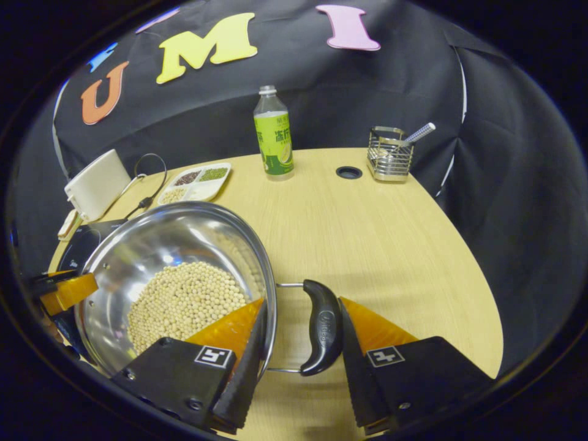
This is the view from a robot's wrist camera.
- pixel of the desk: x=395, y=245
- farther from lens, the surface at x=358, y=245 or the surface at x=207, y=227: the surface at x=358, y=245
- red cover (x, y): no red cover visible
